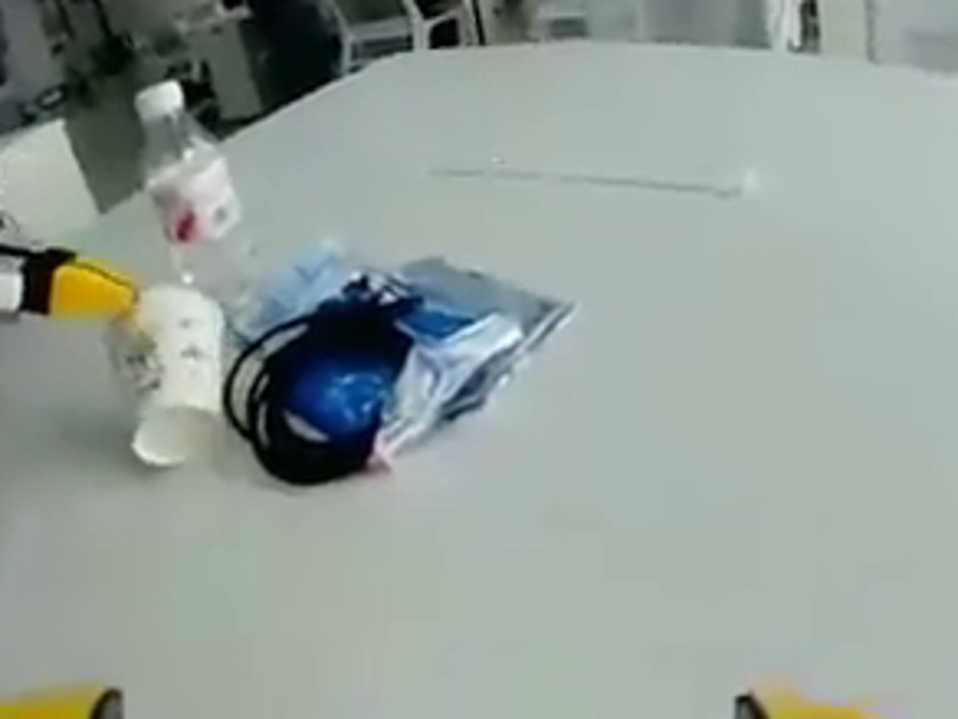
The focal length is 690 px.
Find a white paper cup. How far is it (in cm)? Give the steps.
Pixel: (165, 343)
Edges: (167, 287), (167, 464)
Size in the image = 464 - 287 = 177 px
Actual size ≈ 10.1 cm
Depth = focal length * actual size / size in the image = 690 * 10.1 / 177 = 39.4 cm
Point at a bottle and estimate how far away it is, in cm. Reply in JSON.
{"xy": [185, 175], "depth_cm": 44.1}
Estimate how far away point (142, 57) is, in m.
4.776
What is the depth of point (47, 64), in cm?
470.6
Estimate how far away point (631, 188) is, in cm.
54.0
